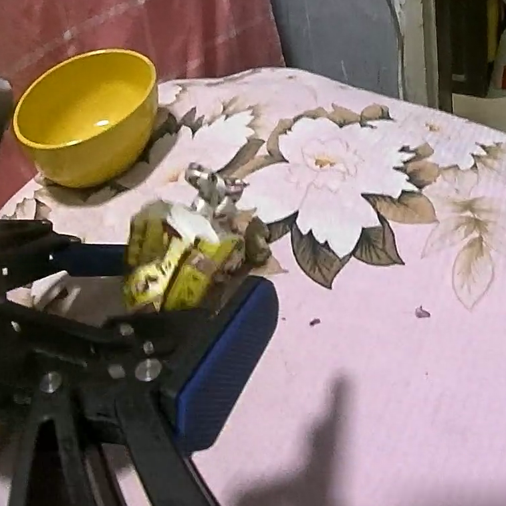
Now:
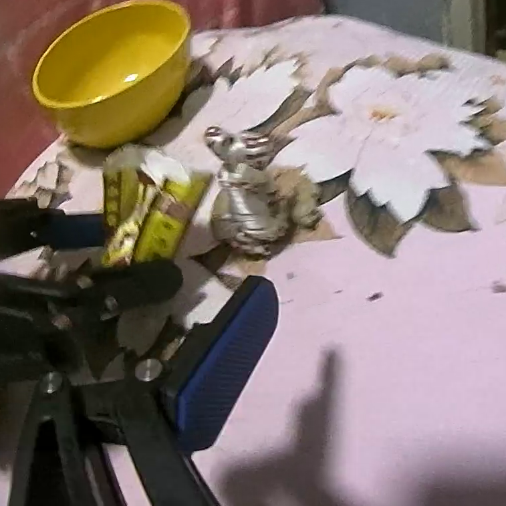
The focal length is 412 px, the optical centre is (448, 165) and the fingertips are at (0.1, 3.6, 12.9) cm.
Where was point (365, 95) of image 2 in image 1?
[311, 144]
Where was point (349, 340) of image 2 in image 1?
[294, 359]
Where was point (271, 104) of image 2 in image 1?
[229, 152]
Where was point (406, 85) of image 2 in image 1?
[348, 134]
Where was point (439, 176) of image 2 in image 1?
[372, 216]
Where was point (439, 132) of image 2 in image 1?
[374, 176]
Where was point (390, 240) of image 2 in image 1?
[328, 273]
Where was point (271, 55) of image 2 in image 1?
[230, 105]
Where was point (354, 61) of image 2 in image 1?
[303, 112]
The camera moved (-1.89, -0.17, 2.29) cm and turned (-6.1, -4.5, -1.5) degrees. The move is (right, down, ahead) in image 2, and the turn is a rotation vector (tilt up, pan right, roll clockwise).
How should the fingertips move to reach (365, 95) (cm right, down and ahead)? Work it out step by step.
Same point in image 1: (311, 144)
Lens distortion: too large to triangulate
Depth by eye ≈ 22.9 cm
Right of the camera = (x - centre x) · depth / focal length = (365 - 448) · 22.9 / 412 = -4.6 cm
Down from the camera = (y - centre y) · depth / focal length = (95 - 165) · 22.9 / 412 = -3.9 cm
From the fingertips = (right, down, depth) - fingertips = (-4.6, -3.9, 22.9) - (0.1, 3.6, 12.9) = (-4.7, -7.5, 10.0) cm
Would closing now pinch that exact spot? no
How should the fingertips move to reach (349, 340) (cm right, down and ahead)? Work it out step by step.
Same point in image 1: (294, 359)
Lens distortion: too large to triangulate
Depth by eye ≈ 14.1 cm
Right of the camera ≈ -3.7 cm
Down from the camera ≈ 6.6 cm
From the fingertips = (right, down, depth) - fingertips = (-3.7, 6.6, 14.1) - (0.1, 3.6, 12.9) = (-3.8, 3.0, 1.2) cm
Would closing now pinch that exact spot? no
